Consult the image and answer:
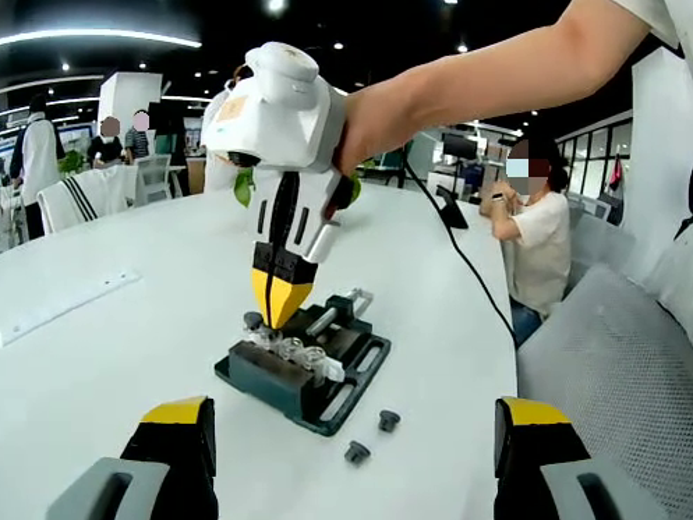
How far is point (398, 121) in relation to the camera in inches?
7.50

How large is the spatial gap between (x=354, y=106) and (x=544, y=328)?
341mm

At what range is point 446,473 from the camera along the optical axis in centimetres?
17.8

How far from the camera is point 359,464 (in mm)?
185

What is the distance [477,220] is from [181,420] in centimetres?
126.1

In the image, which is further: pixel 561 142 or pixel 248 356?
pixel 561 142

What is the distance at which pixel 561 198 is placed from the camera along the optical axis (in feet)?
2.827

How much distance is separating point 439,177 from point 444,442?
412.2 centimetres

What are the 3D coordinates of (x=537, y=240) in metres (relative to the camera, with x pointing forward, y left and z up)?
(0.870, -0.663, 0.078)

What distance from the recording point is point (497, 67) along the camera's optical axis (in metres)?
0.158

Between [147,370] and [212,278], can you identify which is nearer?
[147,370]

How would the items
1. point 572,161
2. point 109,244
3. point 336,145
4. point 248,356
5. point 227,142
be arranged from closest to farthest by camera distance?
point 227,142 < point 336,145 < point 248,356 < point 109,244 < point 572,161

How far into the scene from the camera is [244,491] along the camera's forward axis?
5.88 inches

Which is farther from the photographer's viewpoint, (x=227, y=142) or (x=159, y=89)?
(x=159, y=89)

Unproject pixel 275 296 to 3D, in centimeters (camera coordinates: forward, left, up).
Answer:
(22.0, 5.5, -2.7)

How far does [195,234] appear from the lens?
65.5cm

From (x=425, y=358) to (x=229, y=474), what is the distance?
0.244m

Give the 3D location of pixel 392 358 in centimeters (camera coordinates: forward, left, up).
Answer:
(31.6, -5.2, -11.1)

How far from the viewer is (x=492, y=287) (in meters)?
0.525

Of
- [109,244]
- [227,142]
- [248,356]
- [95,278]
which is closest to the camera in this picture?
[227,142]

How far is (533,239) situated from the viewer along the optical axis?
870 mm

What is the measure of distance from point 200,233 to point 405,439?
25.76 inches

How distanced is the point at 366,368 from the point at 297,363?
0.091 meters
